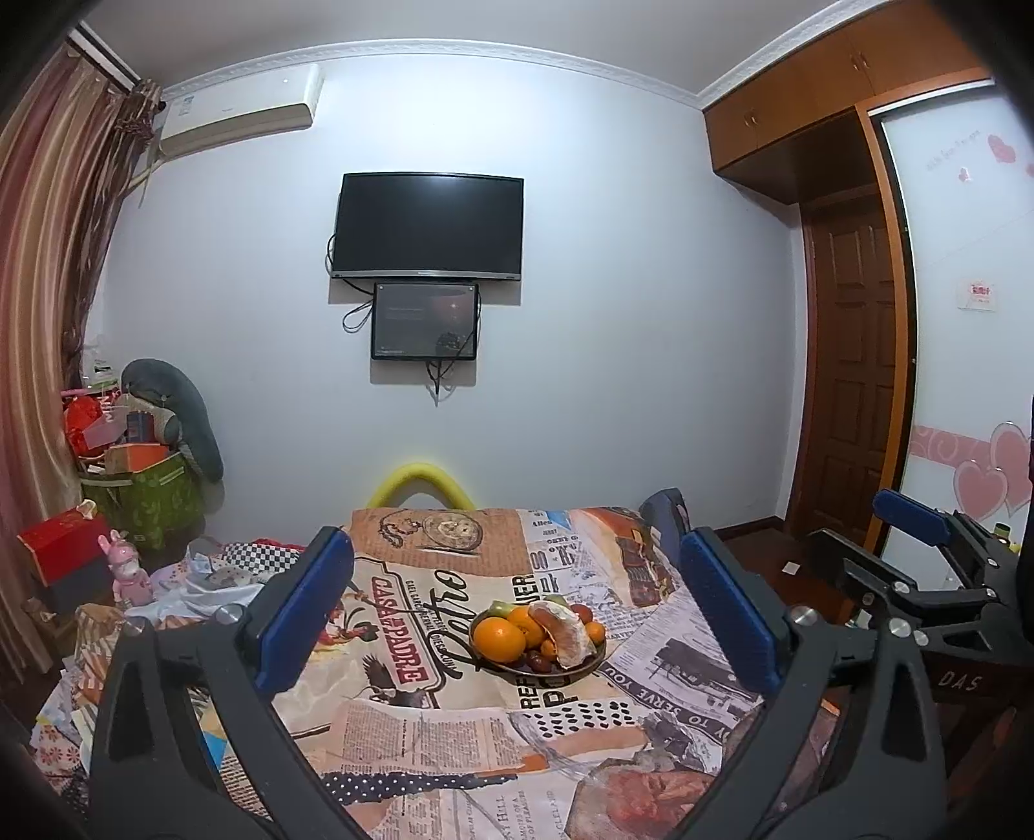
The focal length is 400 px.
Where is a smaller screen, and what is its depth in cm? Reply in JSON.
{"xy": [425, 322], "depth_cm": 138.8}
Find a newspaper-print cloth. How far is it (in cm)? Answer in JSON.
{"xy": [453, 724], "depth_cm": 34.1}
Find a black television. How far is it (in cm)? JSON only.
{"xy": [428, 225], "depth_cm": 134.2}
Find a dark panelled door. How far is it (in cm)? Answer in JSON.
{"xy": [850, 375], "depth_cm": 153.0}
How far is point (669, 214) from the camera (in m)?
1.617
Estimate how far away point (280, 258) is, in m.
1.284
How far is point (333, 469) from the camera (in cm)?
146.0
